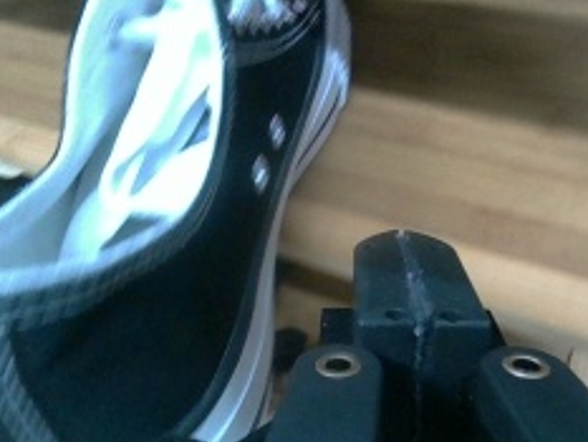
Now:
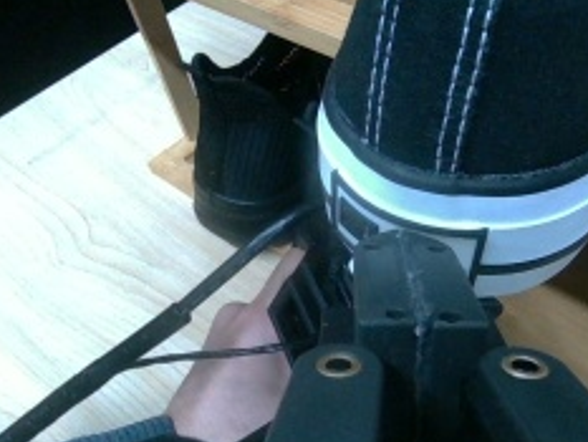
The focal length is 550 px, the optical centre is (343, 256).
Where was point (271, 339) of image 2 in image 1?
hidden
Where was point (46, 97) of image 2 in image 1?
out of view
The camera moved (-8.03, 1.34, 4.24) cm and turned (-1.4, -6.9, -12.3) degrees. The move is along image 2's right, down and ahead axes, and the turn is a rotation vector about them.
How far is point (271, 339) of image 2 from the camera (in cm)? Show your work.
Same point in image 1: hidden, so can't triangulate
Estimated depth ~ 24.6 cm
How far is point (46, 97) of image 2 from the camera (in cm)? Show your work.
Same point in image 1: out of view, so can't triangulate
Estimated depth ~ 51.0 cm
